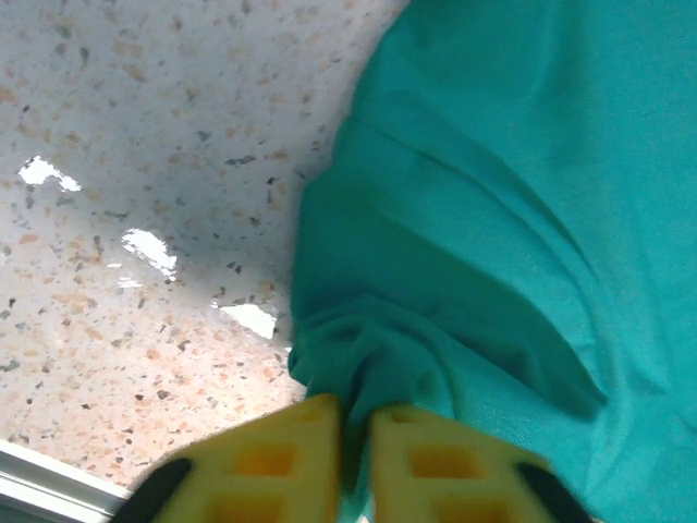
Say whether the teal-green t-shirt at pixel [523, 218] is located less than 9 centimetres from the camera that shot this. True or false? False
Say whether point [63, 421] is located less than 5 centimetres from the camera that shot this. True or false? False
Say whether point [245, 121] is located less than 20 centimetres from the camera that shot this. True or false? True
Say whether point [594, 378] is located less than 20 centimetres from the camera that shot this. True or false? True
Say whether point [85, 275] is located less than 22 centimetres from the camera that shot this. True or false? True
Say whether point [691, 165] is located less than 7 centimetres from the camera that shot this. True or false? False
